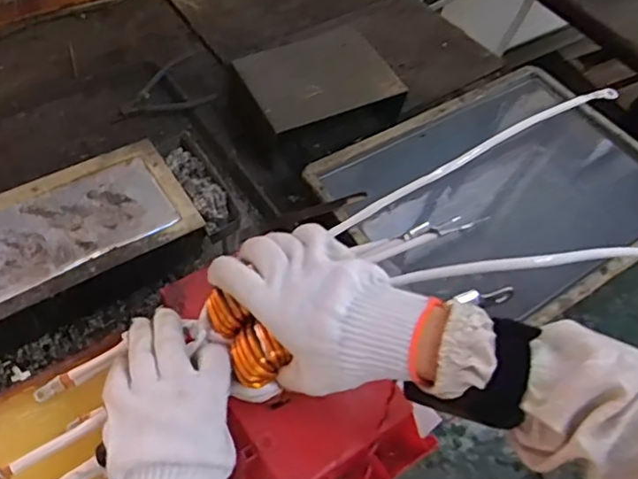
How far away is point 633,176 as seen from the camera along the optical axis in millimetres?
872

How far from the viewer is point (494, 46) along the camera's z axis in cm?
142.8

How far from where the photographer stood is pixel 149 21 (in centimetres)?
92.2

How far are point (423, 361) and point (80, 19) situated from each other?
812 millimetres

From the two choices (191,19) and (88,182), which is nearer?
(88,182)

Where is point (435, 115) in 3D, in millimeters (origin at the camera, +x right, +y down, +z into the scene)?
(157, -170, 810)

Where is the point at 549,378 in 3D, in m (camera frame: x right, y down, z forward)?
(0.131, 0.079, 0.369)

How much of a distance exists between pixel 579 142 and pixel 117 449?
77.8cm

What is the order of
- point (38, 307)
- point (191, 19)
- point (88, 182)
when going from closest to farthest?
point (38, 307) → point (88, 182) → point (191, 19)

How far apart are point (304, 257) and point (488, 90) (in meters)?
0.558

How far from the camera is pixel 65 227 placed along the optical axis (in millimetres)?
574

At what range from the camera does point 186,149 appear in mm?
673

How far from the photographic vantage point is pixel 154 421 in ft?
1.294

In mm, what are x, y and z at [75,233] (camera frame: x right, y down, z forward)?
(-250, -6, 574)

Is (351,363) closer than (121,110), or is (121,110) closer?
(351,363)

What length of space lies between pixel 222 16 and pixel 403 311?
0.762m

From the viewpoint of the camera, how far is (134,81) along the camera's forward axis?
2.620ft

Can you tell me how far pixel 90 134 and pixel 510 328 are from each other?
0.596 m

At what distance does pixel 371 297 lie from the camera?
39.8 centimetres

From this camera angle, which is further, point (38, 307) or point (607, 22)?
point (607, 22)

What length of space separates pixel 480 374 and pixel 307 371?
10.8 centimetres

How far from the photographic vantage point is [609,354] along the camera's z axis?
362 mm

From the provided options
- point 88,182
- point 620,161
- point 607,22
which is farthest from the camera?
point 607,22
